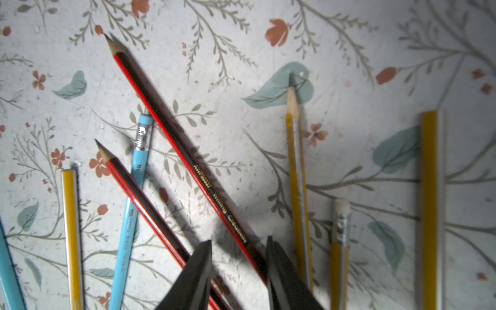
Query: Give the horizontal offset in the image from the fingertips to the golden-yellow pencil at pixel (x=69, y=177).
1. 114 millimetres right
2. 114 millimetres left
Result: 2
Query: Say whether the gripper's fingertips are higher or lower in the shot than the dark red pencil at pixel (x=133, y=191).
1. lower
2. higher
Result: 1
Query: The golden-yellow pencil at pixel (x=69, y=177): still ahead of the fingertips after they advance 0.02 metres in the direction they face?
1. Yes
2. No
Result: 1
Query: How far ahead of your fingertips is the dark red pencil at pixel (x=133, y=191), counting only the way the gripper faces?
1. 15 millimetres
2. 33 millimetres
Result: 1
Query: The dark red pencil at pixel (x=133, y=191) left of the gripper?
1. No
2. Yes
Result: 2
